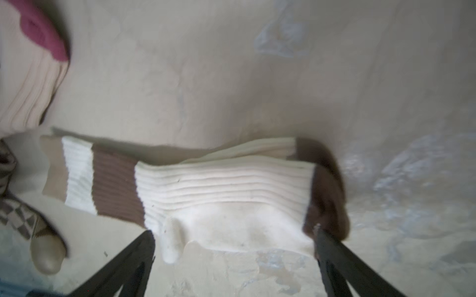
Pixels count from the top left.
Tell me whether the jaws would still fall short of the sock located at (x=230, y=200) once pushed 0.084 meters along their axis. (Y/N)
N.
